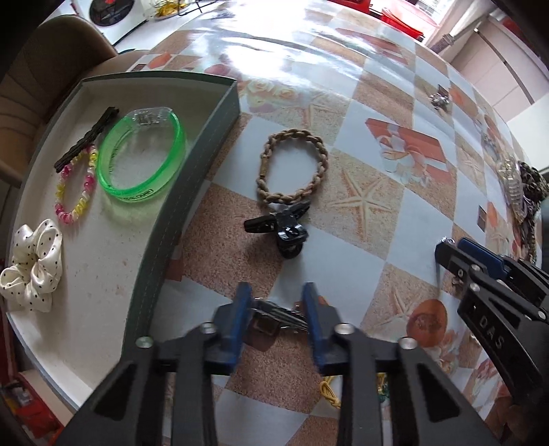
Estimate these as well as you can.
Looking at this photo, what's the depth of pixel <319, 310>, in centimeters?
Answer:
9.3
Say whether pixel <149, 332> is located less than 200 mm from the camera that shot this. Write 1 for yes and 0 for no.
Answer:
1
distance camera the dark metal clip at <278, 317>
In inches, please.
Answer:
4.8
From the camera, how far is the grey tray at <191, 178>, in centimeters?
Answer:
11.6
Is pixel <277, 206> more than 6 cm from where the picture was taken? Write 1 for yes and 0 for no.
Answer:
1
